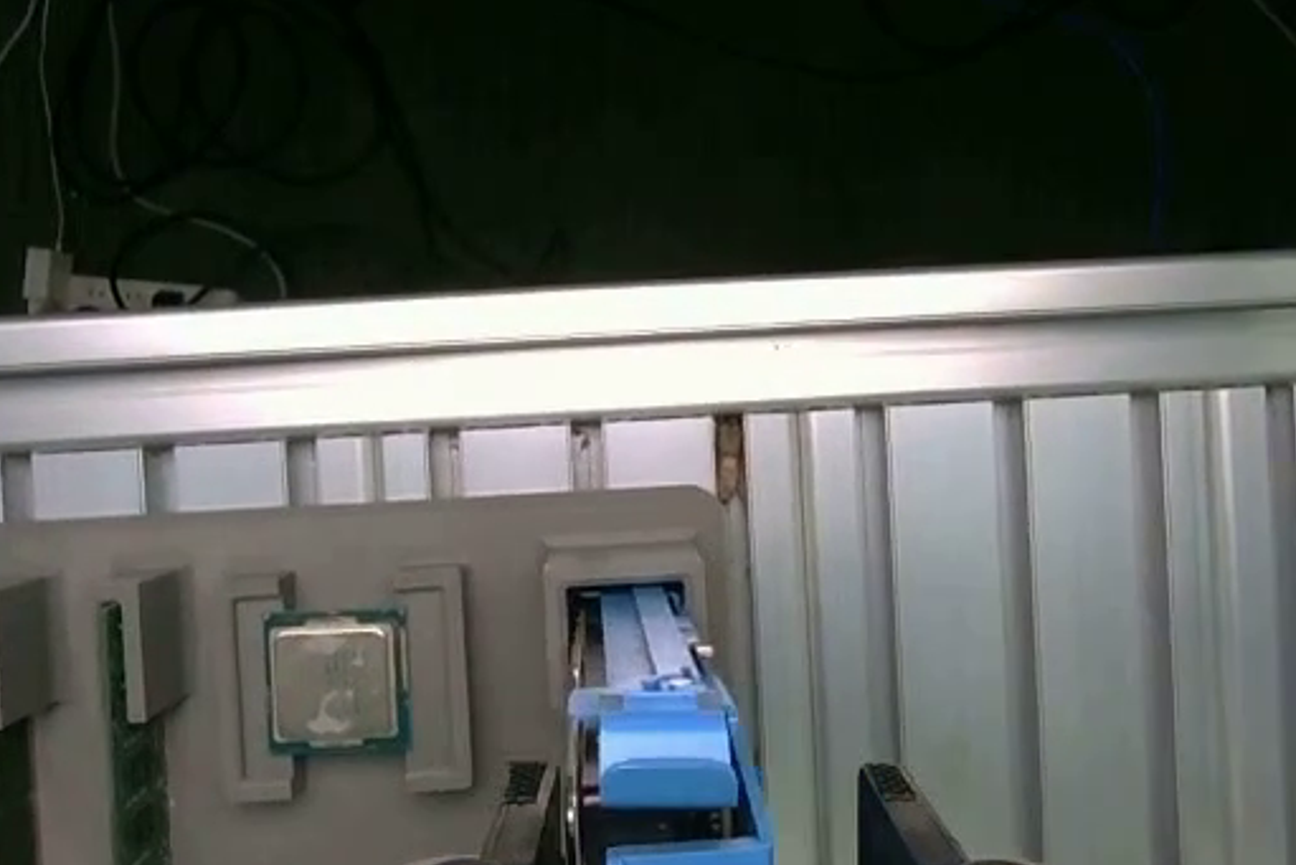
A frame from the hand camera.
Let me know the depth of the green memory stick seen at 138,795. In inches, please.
10.0 inches
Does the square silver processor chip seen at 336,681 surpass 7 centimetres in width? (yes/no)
no
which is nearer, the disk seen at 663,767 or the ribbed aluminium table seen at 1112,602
the disk
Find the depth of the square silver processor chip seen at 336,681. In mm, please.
260 millimetres
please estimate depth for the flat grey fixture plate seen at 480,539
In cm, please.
27.4 centimetres
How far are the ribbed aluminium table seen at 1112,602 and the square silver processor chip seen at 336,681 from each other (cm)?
21.7 centimetres
